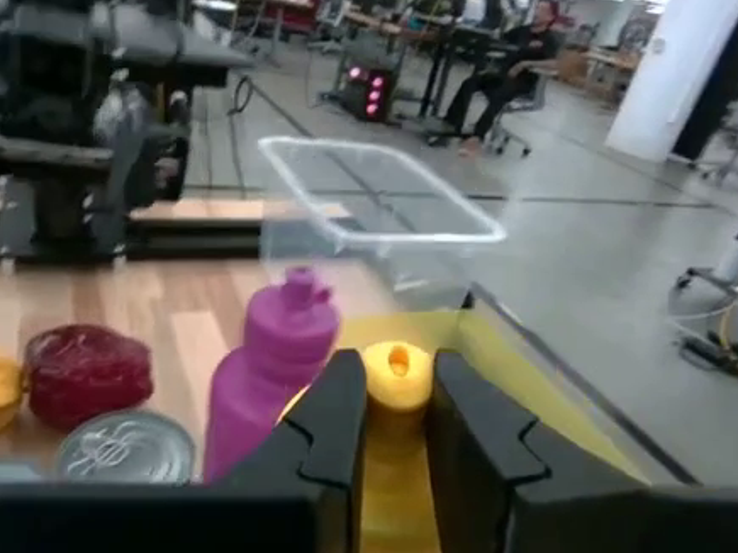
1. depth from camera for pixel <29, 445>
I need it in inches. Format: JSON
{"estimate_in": 14.6}
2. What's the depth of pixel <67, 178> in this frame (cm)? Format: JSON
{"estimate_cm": 38.2}
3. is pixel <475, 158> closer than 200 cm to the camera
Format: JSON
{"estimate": false}
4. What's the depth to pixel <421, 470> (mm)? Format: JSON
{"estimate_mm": 98}
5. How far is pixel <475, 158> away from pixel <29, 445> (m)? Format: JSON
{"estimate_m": 4.692}
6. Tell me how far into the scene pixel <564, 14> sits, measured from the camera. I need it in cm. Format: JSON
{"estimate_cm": 555.8}
